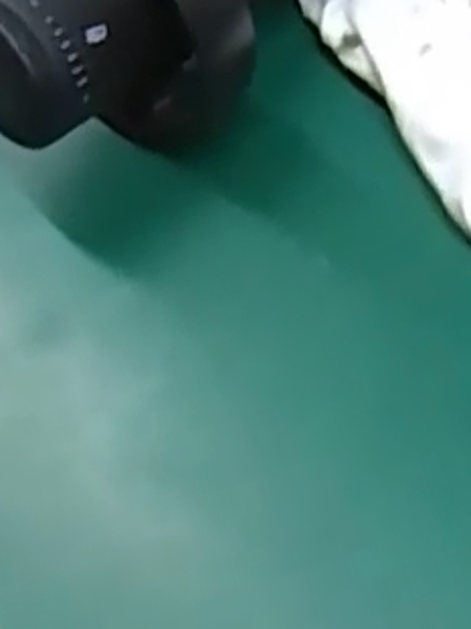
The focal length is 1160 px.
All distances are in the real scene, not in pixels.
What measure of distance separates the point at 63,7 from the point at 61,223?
0.095 m

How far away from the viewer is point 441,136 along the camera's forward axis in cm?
37.9

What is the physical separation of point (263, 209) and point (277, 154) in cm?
2.3

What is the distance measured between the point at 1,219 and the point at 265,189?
9.5 centimetres

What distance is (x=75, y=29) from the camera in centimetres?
34.5

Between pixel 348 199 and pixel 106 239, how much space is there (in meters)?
0.086

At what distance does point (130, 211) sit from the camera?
41.5cm

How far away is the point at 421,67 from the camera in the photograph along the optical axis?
0.393 m

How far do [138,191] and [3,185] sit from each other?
5.1 cm

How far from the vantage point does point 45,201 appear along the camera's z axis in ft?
1.382

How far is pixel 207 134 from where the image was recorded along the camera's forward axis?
0.419 meters

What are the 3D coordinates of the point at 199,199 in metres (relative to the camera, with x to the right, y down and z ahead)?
(-0.013, -0.041, 0.411)

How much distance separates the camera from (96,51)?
35.1 centimetres

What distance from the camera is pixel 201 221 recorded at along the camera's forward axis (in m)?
0.407

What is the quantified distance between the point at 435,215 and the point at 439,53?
5.6 centimetres

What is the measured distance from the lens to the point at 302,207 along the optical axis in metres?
0.402

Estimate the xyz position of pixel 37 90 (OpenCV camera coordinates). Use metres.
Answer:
(-0.061, -0.069, 0.355)

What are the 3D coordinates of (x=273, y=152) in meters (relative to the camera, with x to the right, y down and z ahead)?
(0.014, -0.058, 0.413)
